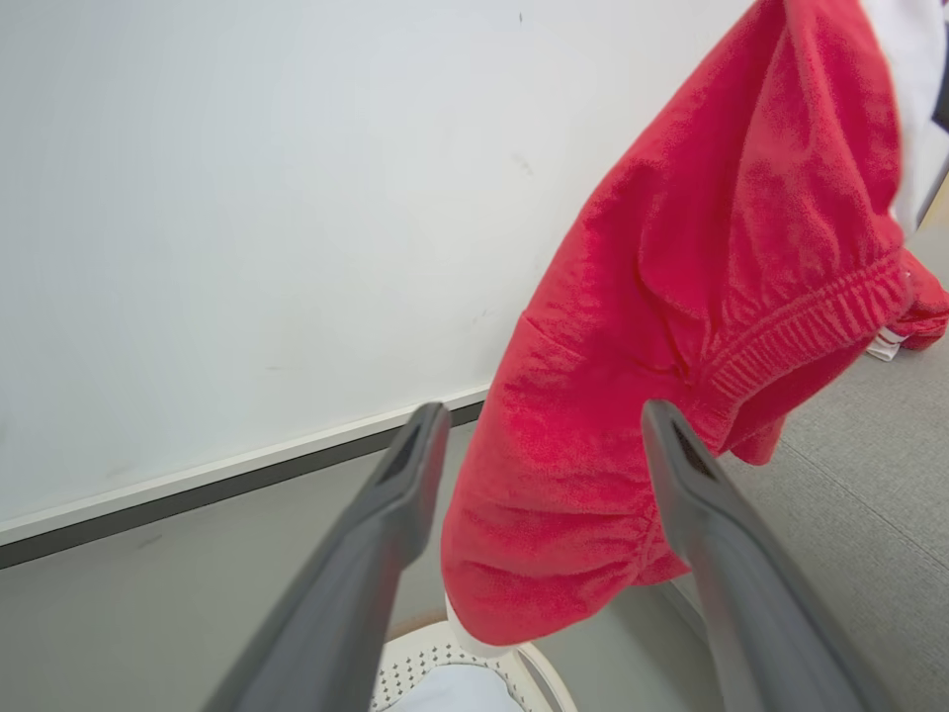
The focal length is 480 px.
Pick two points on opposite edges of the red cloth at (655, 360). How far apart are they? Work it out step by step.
Real size ≈ 21.7 cm
Endpoints: (452, 604), (890, 81)
Size in the image = √((890 − 452)² + (604 − 81)²) = 682 px
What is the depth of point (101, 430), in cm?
54.9
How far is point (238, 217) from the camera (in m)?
0.511
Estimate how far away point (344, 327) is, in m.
0.648
